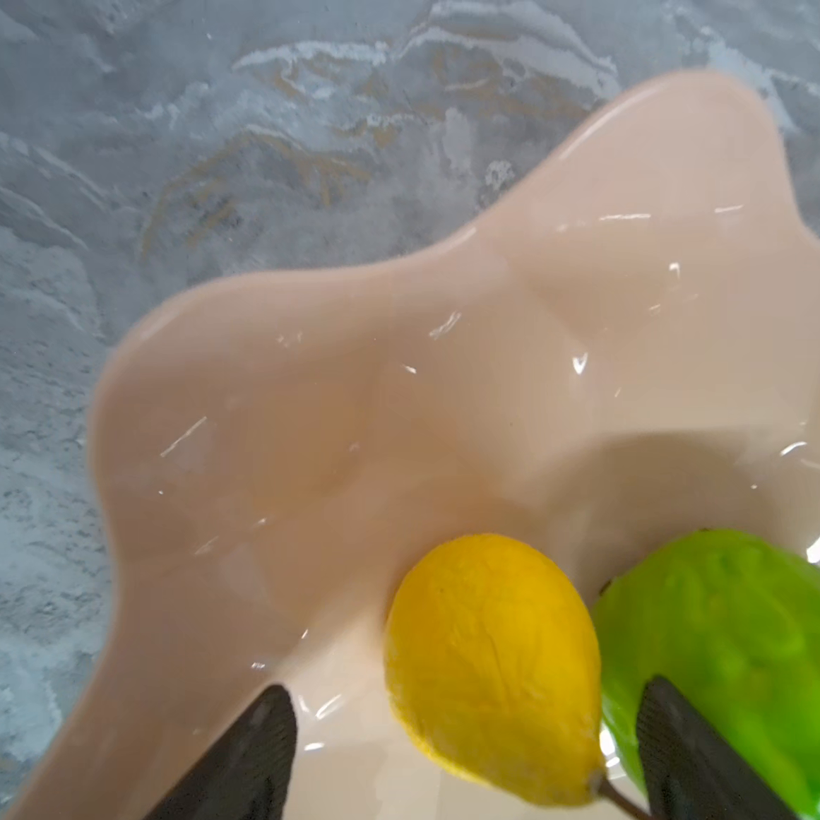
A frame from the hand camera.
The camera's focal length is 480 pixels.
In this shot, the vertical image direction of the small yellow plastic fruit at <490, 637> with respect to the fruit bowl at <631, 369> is down.
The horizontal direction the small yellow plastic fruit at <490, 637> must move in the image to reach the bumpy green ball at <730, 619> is right.
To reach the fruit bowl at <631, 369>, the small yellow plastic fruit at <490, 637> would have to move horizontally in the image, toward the right.
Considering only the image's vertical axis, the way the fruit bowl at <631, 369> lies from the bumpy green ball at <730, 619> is up.
